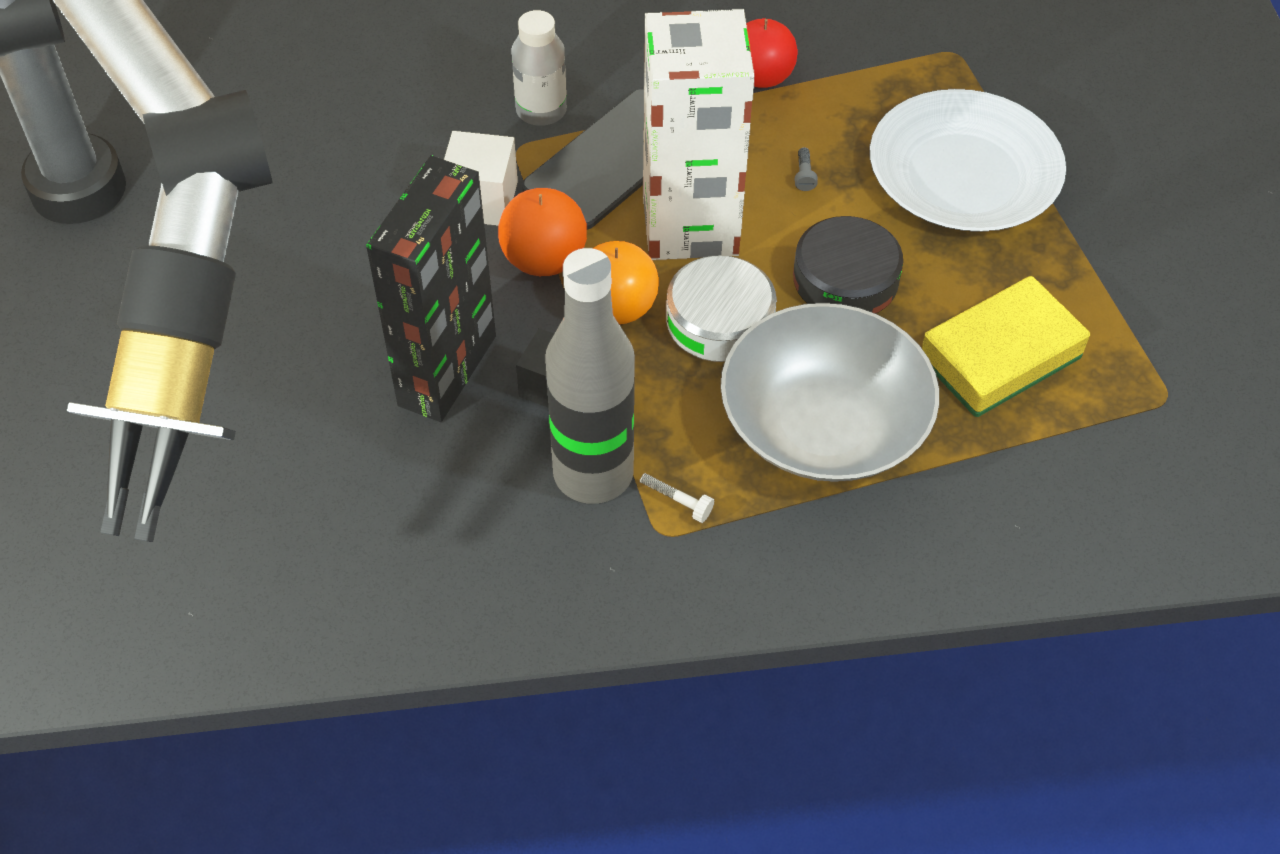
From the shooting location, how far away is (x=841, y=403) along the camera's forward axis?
4.099 feet

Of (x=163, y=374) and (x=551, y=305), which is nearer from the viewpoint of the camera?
(x=163, y=374)

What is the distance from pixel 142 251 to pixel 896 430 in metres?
0.556

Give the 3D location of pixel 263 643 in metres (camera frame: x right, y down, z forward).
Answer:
(-0.261, 0.150, 1.135)

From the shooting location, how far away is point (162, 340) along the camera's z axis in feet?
3.238

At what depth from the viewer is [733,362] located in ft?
4.027

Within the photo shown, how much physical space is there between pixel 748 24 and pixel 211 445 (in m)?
0.585

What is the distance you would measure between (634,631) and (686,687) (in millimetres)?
724

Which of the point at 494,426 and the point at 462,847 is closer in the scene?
the point at 494,426

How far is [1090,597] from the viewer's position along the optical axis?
116.1 cm

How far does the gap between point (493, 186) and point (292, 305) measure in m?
0.187

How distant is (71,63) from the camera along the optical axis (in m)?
1.465

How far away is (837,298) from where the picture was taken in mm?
1278

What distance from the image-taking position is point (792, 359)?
4.141 feet

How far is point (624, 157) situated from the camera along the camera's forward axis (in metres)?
1.390

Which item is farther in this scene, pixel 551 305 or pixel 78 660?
pixel 551 305

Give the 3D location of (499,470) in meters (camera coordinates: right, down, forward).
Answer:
(-0.104, 0.032, 1.219)
